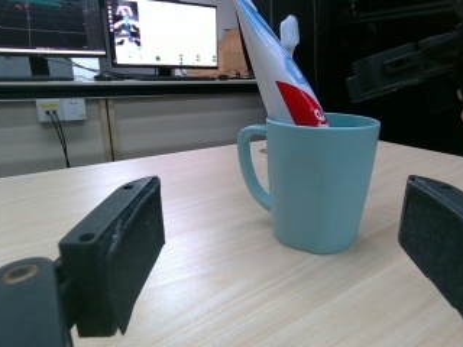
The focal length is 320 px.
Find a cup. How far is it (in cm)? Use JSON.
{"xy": [321, 156], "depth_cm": 22.3}
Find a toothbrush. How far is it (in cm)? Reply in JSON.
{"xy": [291, 23], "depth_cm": 29.9}
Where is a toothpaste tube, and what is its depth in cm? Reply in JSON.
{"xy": [291, 104], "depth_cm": 23.9}
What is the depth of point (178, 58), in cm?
176.5
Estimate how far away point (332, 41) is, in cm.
148.8
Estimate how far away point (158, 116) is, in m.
1.524
